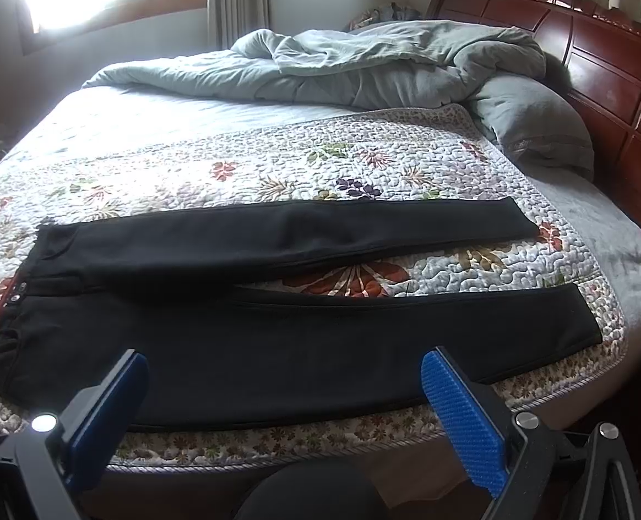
How far from the camera would you say pixel [281, 332] is?

0.381 m

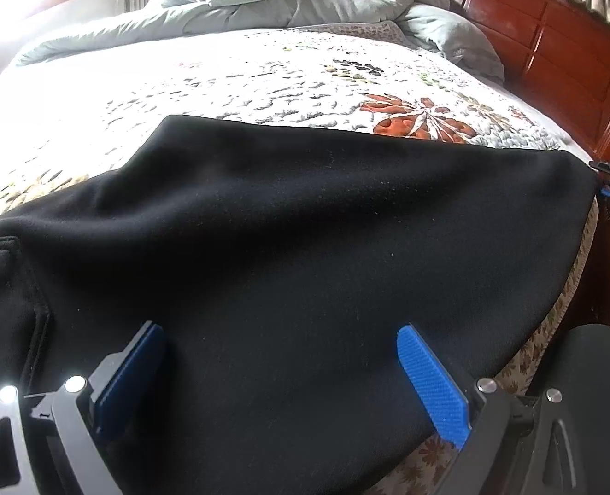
How far from the camera would you say pixel [410, 459] is?

0.087 m

